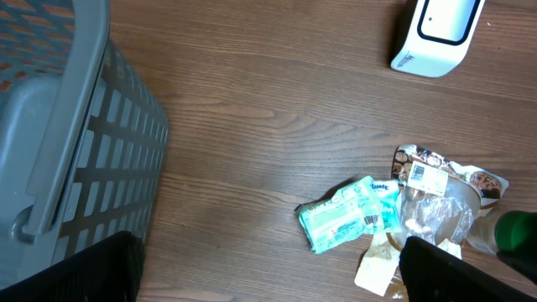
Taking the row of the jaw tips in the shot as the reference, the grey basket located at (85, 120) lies above it.
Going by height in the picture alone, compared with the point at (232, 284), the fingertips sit higher.
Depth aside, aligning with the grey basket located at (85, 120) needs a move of 106 mm to the left and 20 mm up.
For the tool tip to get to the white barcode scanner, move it 236 mm to the right, 70 mm up and 347 mm forward.
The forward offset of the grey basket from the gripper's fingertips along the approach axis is 76 mm.
